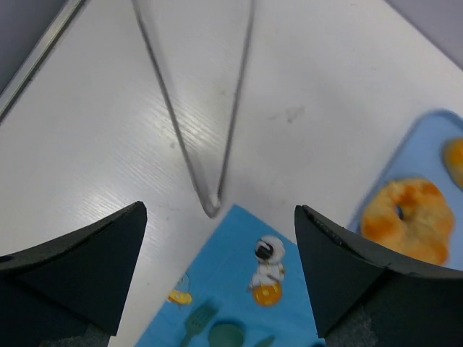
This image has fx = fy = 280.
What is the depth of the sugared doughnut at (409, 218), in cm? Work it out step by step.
True size ≈ 9.3 cm
Edges: (371, 202), (452, 229)
Size in pixels = √((452 - 371)² + (229 - 202)²) = 85 px
Distance = focal length · true size / size in pixels = 280 · 9.3 / 85 = 30.6 cm
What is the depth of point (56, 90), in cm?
29.8
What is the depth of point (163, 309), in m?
0.326
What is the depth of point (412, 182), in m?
0.325
